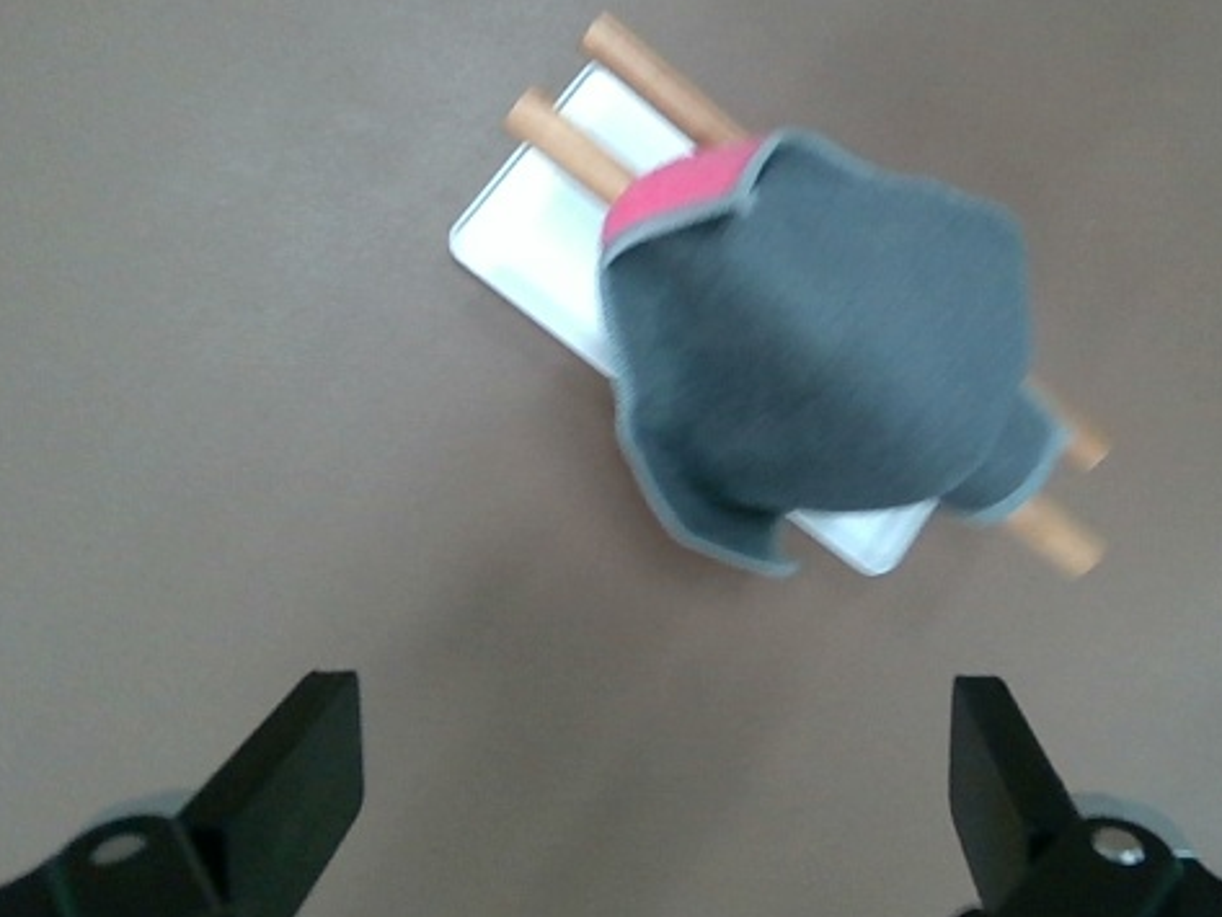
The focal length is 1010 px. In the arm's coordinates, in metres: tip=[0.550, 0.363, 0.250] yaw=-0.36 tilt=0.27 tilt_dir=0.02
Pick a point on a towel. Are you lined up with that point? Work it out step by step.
Towel: at (817, 311)
Where the gripper would land: (550, 476)
Error right in the picture ~ 0.067 m
Error up in the picture ~ 0.065 m
Picture right, in the arm's axes = (cos(yaw), sin(yaw)) = (cos(-0.36), sin(-0.36)) = (0.936, -0.352)
Picture up, in the arm's axes = (-sin(yaw), cos(yaw)) = (0.352, 0.936)
Move = error right * picture right + error up * picture up = 0.067 * (0.936, -0.352) + 0.065 * (0.352, 0.936) = (0.086, 0.037) m
Target = tip + move = (0.550, 0.363) + (0.086, 0.037) = (0.636, 0.400) m
Length of the move = sqrt(0.086**2 + 0.037**2) = 0.094 m
Lined up (within 0.02 m)? 0.094 >= 0.02, so no
